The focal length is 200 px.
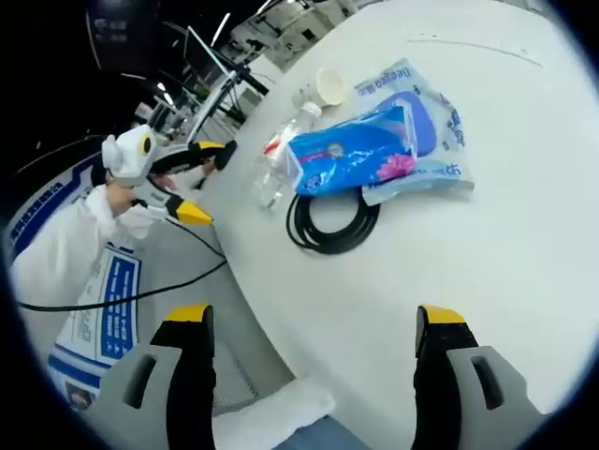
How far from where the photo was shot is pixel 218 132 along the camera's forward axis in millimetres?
1585

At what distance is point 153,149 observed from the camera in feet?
0.697

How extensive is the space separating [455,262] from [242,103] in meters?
2.241

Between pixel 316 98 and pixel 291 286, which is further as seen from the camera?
pixel 316 98

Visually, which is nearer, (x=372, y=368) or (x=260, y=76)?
(x=372, y=368)

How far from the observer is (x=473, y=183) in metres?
0.119

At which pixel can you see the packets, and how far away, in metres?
[356,150], 0.192 metres

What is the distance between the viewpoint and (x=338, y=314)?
0.175 meters

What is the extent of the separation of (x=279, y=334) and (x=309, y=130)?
282 mm

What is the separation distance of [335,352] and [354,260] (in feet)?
0.309

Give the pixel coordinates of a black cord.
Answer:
(120, 301)

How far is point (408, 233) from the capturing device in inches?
6.33

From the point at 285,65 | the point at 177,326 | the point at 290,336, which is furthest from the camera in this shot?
the point at 285,65

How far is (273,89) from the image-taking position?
556 mm

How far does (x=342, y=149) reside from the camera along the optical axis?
0.658 feet

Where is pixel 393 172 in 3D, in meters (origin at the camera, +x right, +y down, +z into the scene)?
(0.072, -0.040, 0.157)

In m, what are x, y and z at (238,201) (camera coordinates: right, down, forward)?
(-0.147, -0.038, 0.386)

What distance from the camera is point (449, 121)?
153 millimetres

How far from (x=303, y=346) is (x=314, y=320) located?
1.36 inches
